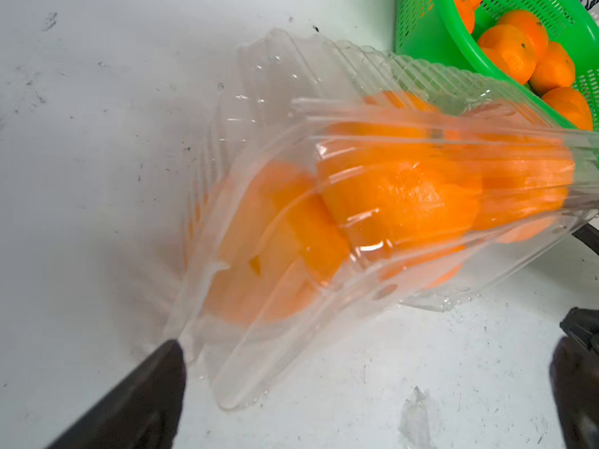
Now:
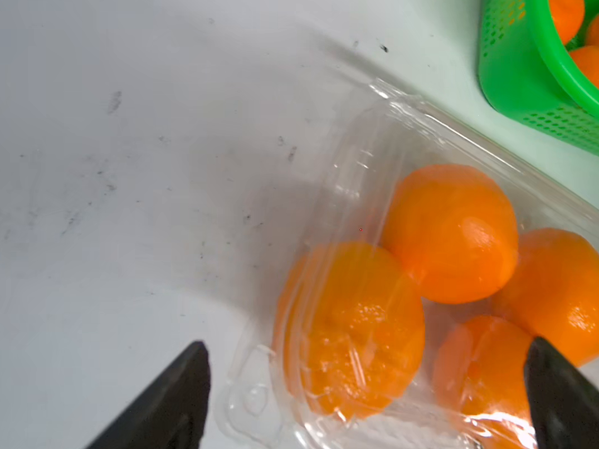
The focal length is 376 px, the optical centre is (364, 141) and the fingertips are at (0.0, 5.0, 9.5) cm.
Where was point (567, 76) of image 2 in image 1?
[468, 46]
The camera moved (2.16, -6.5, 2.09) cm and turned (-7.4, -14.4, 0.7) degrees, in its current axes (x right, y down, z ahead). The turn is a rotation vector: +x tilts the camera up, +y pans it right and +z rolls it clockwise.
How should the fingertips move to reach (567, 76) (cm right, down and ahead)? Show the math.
In image 1: (468, 46)
Lens distortion: small
Without the rotation = (468, 46) rotated by (7.4, 14.4, -0.7) degrees = (586, -24)
Disparity in y = -24 - 76 = -100 px
Pixels from centre = -24 - 141 = -165 px
Depth = (focal length · move down - pixels from centre · move ahead) / disparity = (376 · (-6.5) - (-165) · 2.09) / (-100) = (-2444 - (-344.85)) / (-100) = -2099.15 / (-100) = 21.0 cm
Right of the camera ≈ 11.3 cm
Down from the camera ≈ -3.4 cm
Offset = (right, down, depth) - fingertips = (11.3, -3.4, 21.0) - (0.0, 5.0, 9.5) = (11.3, -8.4, 11.5) cm
Would the fingertips close on that exact spot? no
